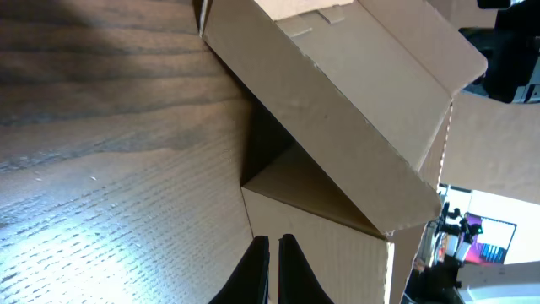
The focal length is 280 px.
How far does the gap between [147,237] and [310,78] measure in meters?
0.116

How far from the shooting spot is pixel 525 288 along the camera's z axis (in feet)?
1.332

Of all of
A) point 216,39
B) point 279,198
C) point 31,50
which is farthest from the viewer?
point 279,198

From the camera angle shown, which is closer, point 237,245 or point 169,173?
point 169,173

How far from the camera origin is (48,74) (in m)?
0.100

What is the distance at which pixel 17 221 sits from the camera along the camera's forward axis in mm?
100

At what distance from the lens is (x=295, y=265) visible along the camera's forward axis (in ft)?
0.232

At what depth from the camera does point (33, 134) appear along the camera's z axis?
99 mm

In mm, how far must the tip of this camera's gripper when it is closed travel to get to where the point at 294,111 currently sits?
63

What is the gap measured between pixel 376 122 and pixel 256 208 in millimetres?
100

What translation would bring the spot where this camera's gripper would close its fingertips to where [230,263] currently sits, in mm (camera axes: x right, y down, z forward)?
(-30, 50, 109)

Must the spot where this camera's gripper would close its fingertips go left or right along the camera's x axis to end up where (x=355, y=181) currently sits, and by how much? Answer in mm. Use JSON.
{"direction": "right", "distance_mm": 39}

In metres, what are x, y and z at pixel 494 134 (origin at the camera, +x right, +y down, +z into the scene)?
(0.738, -0.058, 0.901)

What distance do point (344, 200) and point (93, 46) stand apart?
0.144 m

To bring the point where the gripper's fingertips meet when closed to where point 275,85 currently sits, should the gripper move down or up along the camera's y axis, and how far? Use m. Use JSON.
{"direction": "up", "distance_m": 0.065}

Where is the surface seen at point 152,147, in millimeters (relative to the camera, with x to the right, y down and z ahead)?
(-61, -2, 138)

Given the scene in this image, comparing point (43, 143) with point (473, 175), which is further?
point (473, 175)

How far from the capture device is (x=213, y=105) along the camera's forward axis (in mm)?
164

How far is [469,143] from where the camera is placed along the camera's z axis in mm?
945

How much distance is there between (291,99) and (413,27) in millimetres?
187

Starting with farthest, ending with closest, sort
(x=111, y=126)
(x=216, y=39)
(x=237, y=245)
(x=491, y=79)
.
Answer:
(x=491, y=79), (x=237, y=245), (x=216, y=39), (x=111, y=126)

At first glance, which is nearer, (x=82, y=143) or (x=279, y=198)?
(x=82, y=143)

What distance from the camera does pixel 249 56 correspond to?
0.130 meters

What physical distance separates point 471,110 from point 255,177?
3.255 feet

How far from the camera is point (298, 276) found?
65mm

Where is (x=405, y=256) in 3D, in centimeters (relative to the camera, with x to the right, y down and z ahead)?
(13.3, 10.4, 27.3)
